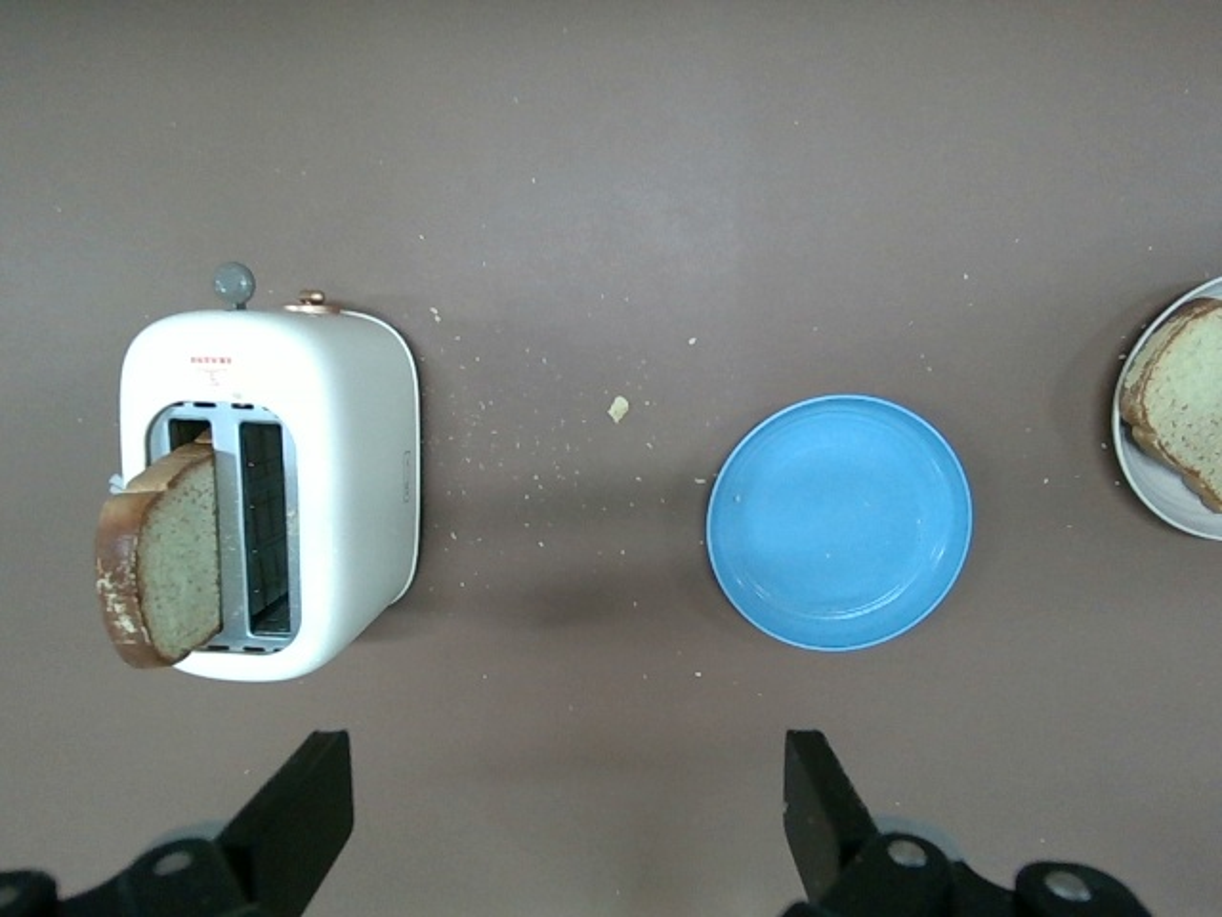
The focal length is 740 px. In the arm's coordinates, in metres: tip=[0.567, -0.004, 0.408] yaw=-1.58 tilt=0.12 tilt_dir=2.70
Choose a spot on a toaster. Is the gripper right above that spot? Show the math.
Toaster: pixel (302, 390)
Spot straight below the gripper: (632, 438)
Error right in the image ≈ -0.180 m
Error up in the image ≈ 0.056 m
Image right, in the arm's axes = (cos(yaw), sin(yaw)) = (cos(-1.58), sin(-1.58)) = (-0.009, -1.000)
Image up, in the arm's axes = (-sin(yaw), cos(yaw)) = (1.000, -0.009)
Move = error right × image right + error up × image up = -0.180 × (-0.009, -1.000) + 0.056 × (1.000, -0.009) = (0.058, 0.179) m
New position = tip + move = (0.567, -0.004) + (0.058, 0.179) = (0.625, 0.175) m
Distance to move = √(0.058² + 0.179²) = 0.188 m
Lined up (within 0.02 m)? 0.188 ≥ 0.02, so no
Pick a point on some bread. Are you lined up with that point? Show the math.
Bread: pixel (159, 554)
Spot straight below the gripper: (632, 438)
Error right in the image ≈ -0.236 m
Error up in the image ≈ -0.020 m
Image right, in the arm's axes = (cos(yaw), sin(yaw)) = (cos(-1.58), sin(-1.58)) = (-0.009, -1.000)
Image up, in the arm's axes = (-sin(yaw), cos(yaw)) = (1.000, -0.009)
Move = error right × image right + error up × image up = -0.236 × (-0.009, -1.000) + (-0.020) × (1.000, -0.009) = (-0.018, 0.236) m
New position = tip + move = (0.567, -0.004) + (-0.018, 0.236) = (0.549, 0.232) m
Distance to move = √((-0.018)² + 0.236²) = 0.237 m
Lined up (within 0.02 m)? 0.237 ≥ 0.02, so no
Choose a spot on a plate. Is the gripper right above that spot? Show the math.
Plate: pixel (842, 497)
Spot straight below the gripper: (632, 438)
Error right in the image ≈ 0.161 m
Error up in the image ≈ -0.048 m
Image right, in the arm's axes = (cos(yaw), sin(yaw)) = (cos(-1.58), sin(-1.58)) = (-0.009, -1.000)
Image up, in the arm's axes = (-sin(yaw), cos(yaw)) = (1.000, -0.009)
Move = error right × image right + error up × image up = 0.161 × (-0.009, -1.000) + (-0.048) × (1.000, -0.009) = (-0.049, -0.161) m
New position = tip + move = (0.567, -0.004) + (-0.049, -0.161) = (0.518, -0.165) m
Distance to move = √((-0.049)² + (-0.161)²) = 0.168 m
Lined up (within 0.02 m)? 0.168 ≥ 0.02, so no
